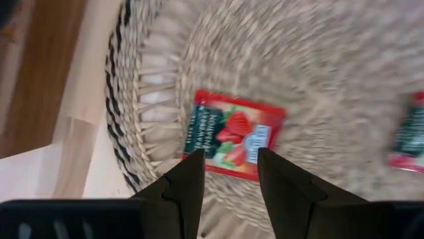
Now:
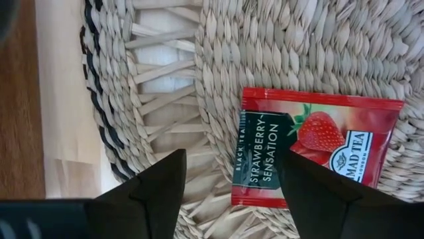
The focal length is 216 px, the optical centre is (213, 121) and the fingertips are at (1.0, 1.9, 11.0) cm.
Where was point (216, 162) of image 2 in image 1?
[180, 135]
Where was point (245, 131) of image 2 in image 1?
[195, 117]
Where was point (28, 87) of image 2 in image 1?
[66, 63]
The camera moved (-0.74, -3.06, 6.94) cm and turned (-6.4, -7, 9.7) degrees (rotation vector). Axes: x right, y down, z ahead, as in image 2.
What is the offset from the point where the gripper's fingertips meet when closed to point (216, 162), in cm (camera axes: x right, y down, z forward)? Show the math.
In image 1: (180, 135)
Lens distortion: small
Without the rotation = (180, 135) rotated by (6.4, 7, -9.7) degrees = (207, 114)
Shift in y = 114 - 162 = -48 px
Pixels from centre = 114 - 121 = -7 px
Depth = (focal length * move down - pixels from centre * move ahead) / shift = (216 * (-3.06) - (-7) * 6.94) / (-48) = (-660.96 - (-48.58)) / (-48) = -612.38 / (-48) = 12.8 cm
Right of the camera = (x - centre x) * depth / focal length = (216 - 213) * 12.8 / 216 = 0.2 cm
Down from the camera = (y - centre y) * depth / focal length = (162 - 121) * 12.8 / 216 = 2.4 cm
Offset = (right, down, depth) - fingertips = (0.2, 2.4, 12.8) - (1.0, 1.9, 11.0) = (-0.8, 0.5, 1.8) cm
Would closing now pinch that exact spot? no
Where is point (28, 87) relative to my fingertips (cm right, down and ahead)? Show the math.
In image 1: (66, 63)
Lens distortion: small
Without the rotation = (66, 63) rotated by (6.4, 7, -9.7) degrees = (89, 64)
Shift in x = 89 - 28 = 61 px
Pixels from centre = 89 - 213 = -124 px
Depth = (focal length * move right - pixels from centre * move ahead) / shift = (216 * (-0.74) - (-124) * 6.94) / 61 = (-159.84 - (-860.56)) / 61 = 700.72 / 61 = 11.5 cm
Right of the camera ≈ -10.0 cm
Down from the camera ≈ -1.8 cm
Offset = (right, down, depth) - fingertips = (-10.0, -1.8, 11.5) - (1.0, 1.9, 11.0) = (-11.0, -3.7, 0.5) cm
Would closing now pinch that exact spot? no
